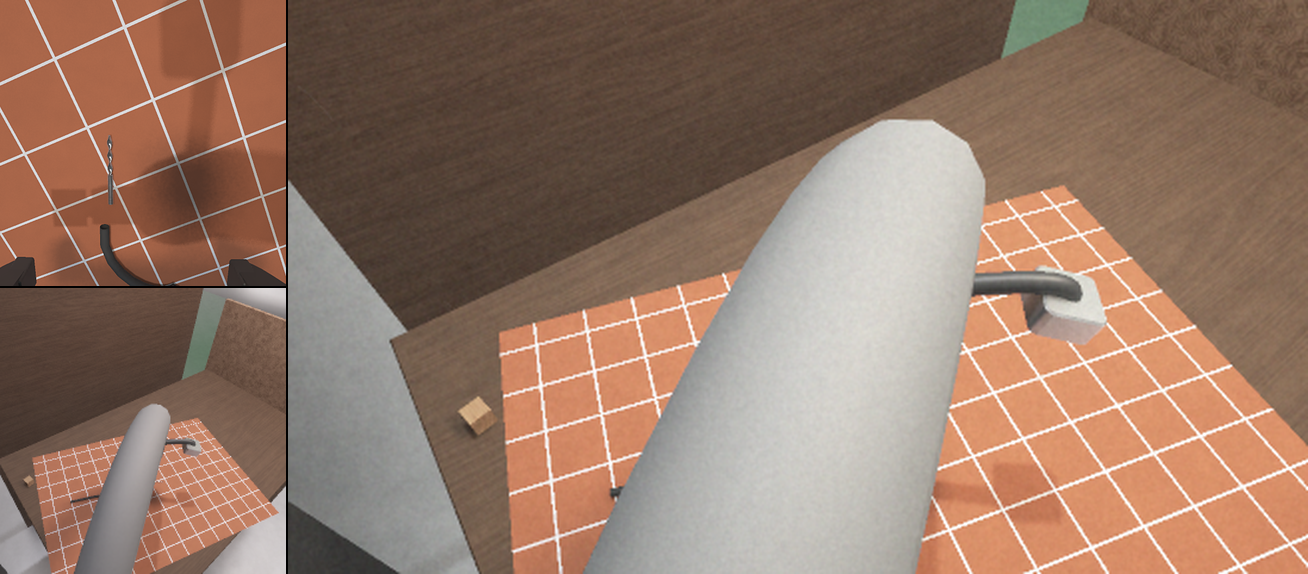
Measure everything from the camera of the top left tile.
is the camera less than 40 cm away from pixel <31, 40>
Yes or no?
Yes.
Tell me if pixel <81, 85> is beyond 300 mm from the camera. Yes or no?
No.
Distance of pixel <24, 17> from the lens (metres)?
About 0.148 m.
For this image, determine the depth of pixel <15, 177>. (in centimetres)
About 17.4 cm.
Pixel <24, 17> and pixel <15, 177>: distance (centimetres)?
About 10.4 cm.
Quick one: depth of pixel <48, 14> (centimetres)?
About 14.8 cm.
